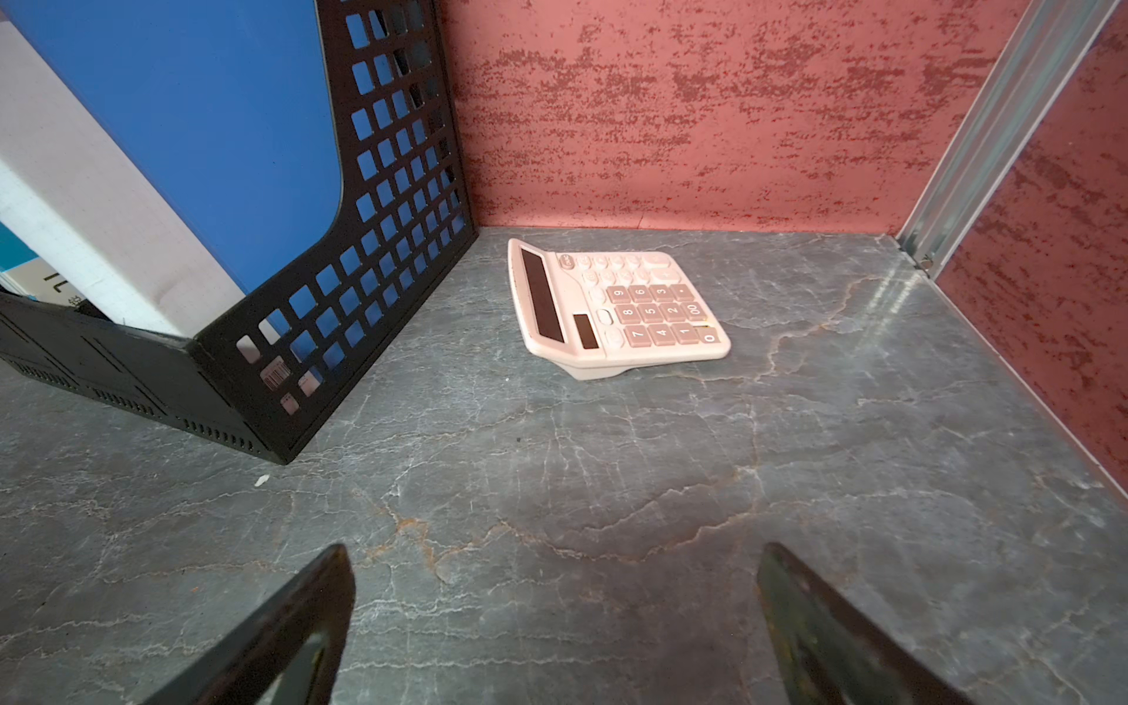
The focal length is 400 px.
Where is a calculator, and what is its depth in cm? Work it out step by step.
Pixel: (613, 312)
Edge pixels: (515, 306), (719, 324)
Size in the image = √((719 − 515)² + (324 − 306)²) = 205 px
Actual size ≈ 14.6 cm
Depth = focal length × actual size ÷ size in the image = 400 × 14.6 ÷ 205 = 28.5 cm
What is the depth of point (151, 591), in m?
0.189
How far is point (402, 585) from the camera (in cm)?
18.6
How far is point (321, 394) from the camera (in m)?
0.248
